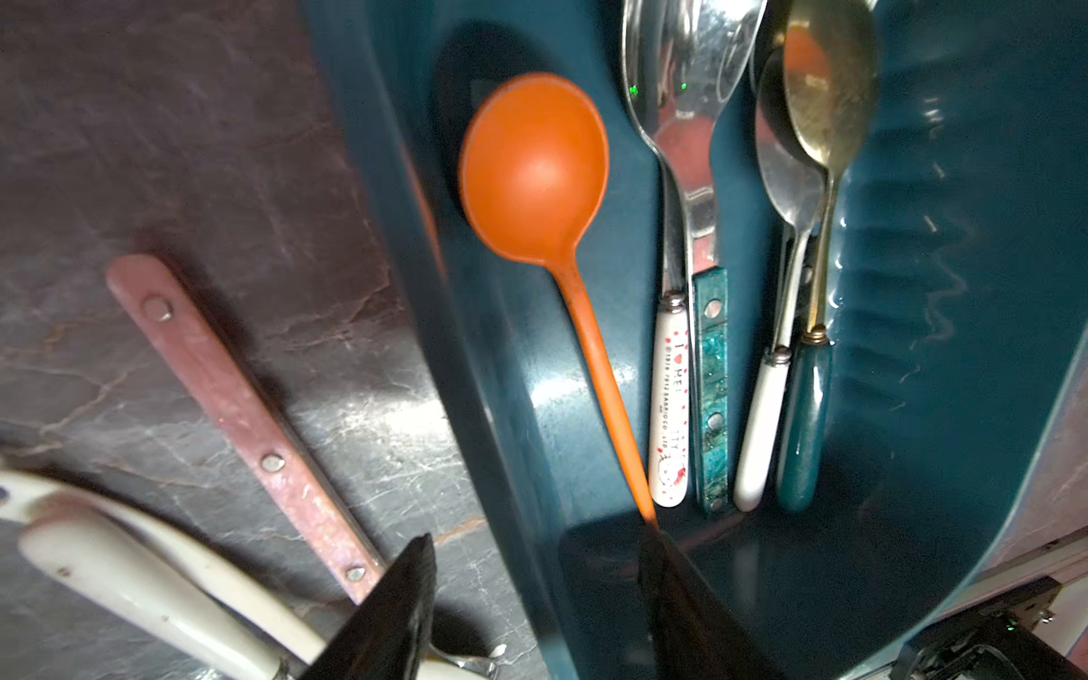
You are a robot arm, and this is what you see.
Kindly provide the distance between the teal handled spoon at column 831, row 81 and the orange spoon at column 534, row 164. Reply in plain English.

Close to 8.9 centimetres.

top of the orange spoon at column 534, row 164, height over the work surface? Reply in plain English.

It reaches 2.0 centimetres.

